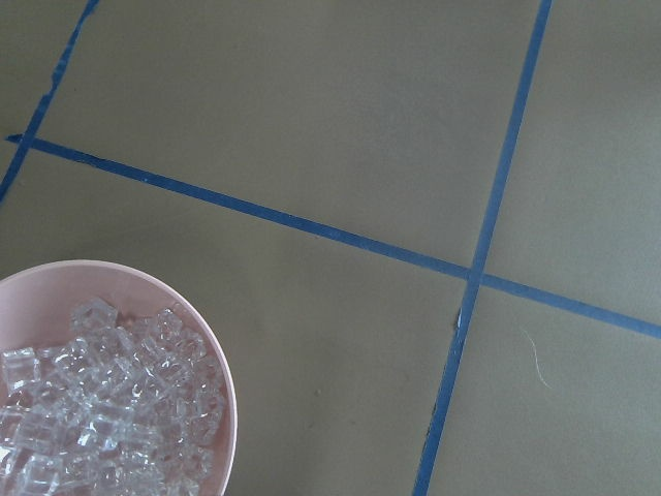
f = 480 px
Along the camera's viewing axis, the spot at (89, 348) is 339 millimetres out.
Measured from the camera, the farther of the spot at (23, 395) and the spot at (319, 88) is the spot at (319, 88).
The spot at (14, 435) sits 322 millimetres from the camera.
